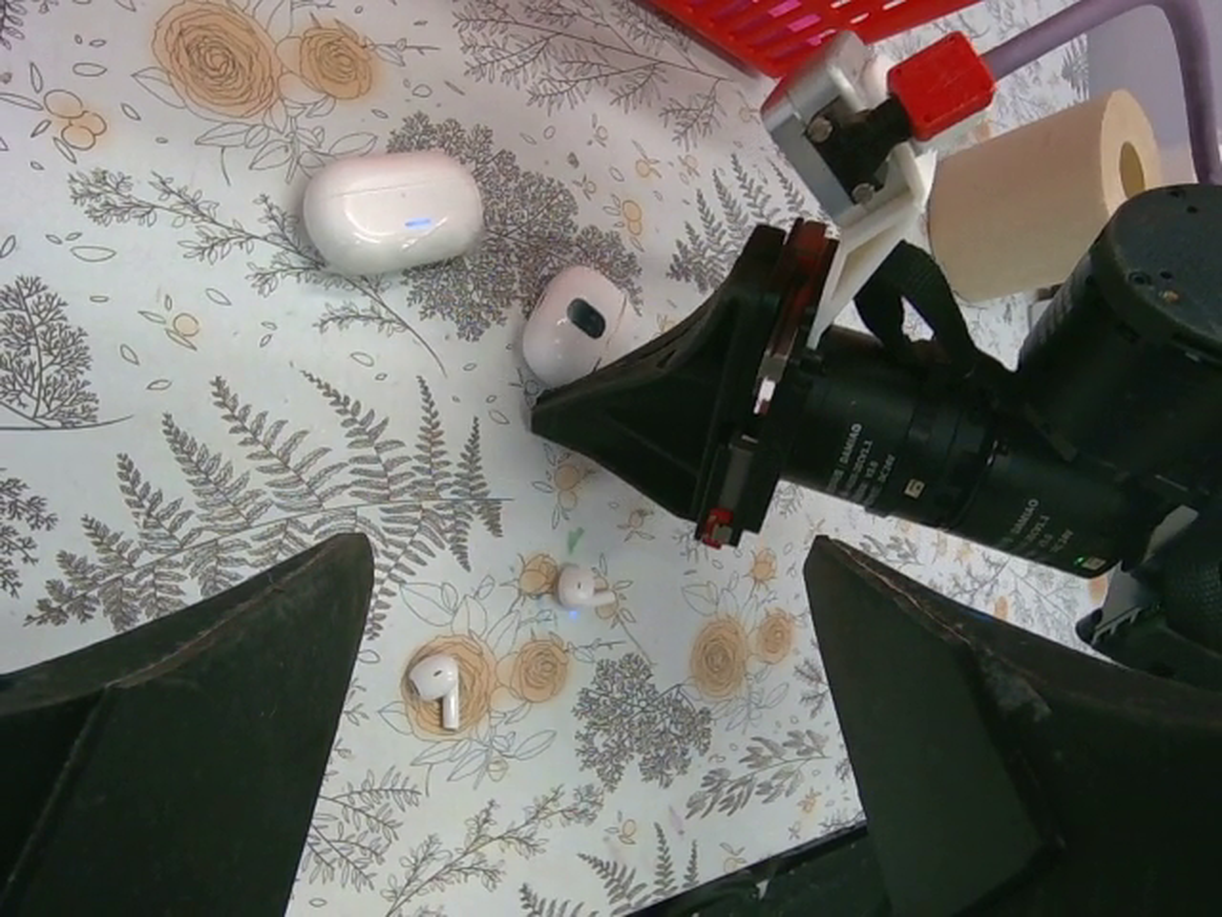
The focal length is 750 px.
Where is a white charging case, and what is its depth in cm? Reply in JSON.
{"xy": [396, 211], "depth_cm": 26.0}
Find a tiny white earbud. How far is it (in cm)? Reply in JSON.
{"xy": [434, 677], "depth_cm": 27.5}
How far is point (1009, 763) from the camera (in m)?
0.08
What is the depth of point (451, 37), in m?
0.30
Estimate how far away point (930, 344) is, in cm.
23.8
